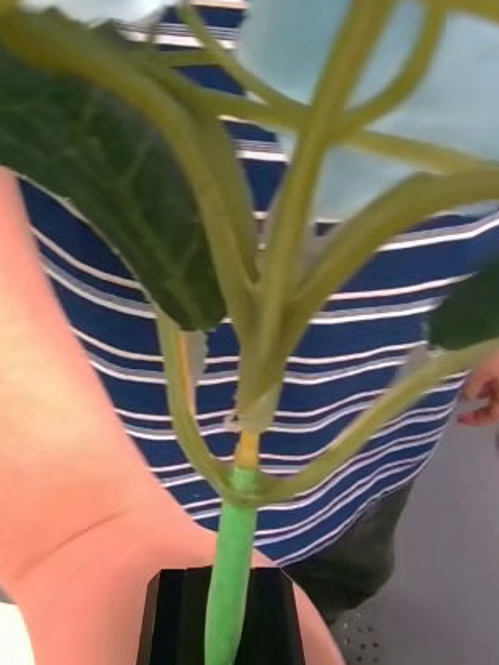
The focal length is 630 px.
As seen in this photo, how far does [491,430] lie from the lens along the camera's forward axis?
57.06 inches

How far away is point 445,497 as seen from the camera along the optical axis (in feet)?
4.411

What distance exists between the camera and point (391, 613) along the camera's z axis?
1190 millimetres

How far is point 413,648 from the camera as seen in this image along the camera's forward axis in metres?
1.155
